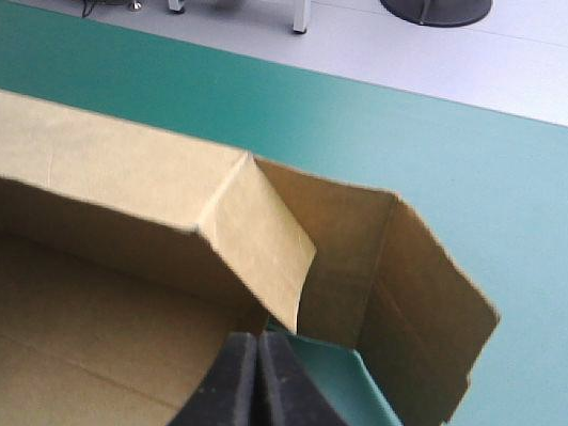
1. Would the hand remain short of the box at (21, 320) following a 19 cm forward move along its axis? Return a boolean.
True
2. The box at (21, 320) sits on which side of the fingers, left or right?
Left.
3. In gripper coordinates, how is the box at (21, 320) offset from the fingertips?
20.2 cm left, 16.5 cm down, 30.4 cm forward.
